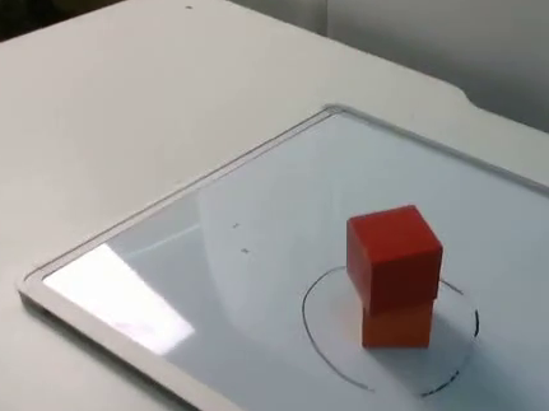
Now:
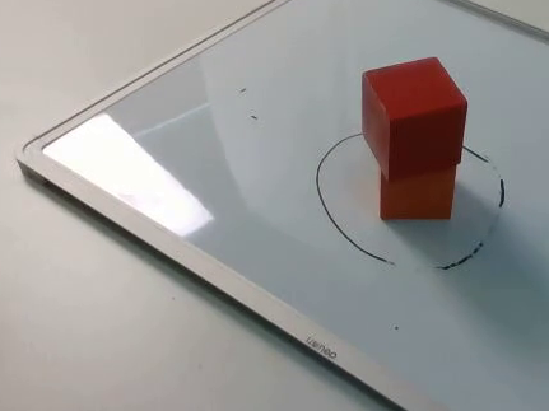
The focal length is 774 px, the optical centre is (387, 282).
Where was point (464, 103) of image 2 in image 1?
[440, 248]
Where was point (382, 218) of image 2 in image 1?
[364, 346]
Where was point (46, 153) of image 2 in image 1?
[46, 283]
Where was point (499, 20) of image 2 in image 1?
[474, 164]
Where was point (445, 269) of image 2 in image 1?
[423, 395]
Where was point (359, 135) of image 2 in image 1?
[344, 270]
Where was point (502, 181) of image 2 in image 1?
[476, 312]
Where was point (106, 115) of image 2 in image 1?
[106, 245]
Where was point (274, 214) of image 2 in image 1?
[262, 342]
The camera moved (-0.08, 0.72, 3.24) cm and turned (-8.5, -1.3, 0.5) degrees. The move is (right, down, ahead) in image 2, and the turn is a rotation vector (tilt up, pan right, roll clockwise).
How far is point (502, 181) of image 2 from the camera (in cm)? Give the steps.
Match in image 1: (476, 312)
Lens distortion: small
Corrected for the turn = (476, 312) rotated by (8.5, 1.3, -0.5) degrees = (494, 196)
Disparity in y = 196 - 181 = 15 px
Pixels from centre = 196 - 282 = -86 px
Depth = (focal length × move down - pixels from centre × move ahead) / disparity = (774 × 0.72 - (-86) × 3.24) / 15 = (557.28 - (-278.64)) / 15 = 835.92 / 15 = 55.7 cm
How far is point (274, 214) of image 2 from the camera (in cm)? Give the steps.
Match in image 1: (262, 342)
Lens distortion: small
Corrected for the turn = (262, 342) rotated by (8.5, 1.3, -0.5) degrees = (280, 228)
Disparity in y = 228 - 214 = 14 px
Pixels from centre = 228 - 282 = -54 px
Depth = (focal length × move down - pixels from centre × move ahead) / disparity = (774 × 0.72 - (-54) × 3.24) / 14 = (557.28 - (-174.96)) / 14 = 732.24 / 14 = 52.3 cm
